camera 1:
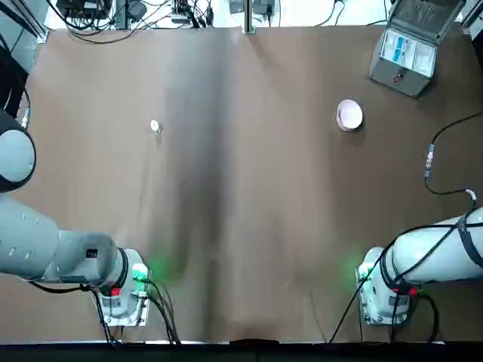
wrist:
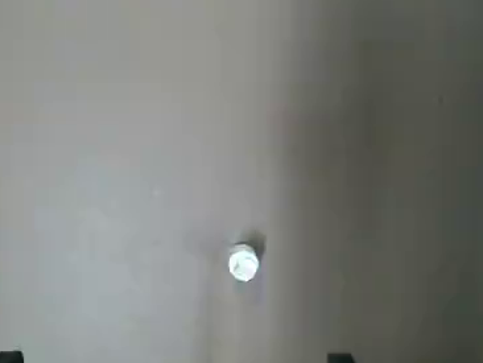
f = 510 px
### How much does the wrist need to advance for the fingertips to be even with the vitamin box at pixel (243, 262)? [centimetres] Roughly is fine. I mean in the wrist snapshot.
40 cm

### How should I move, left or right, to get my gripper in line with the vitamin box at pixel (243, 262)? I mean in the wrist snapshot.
right

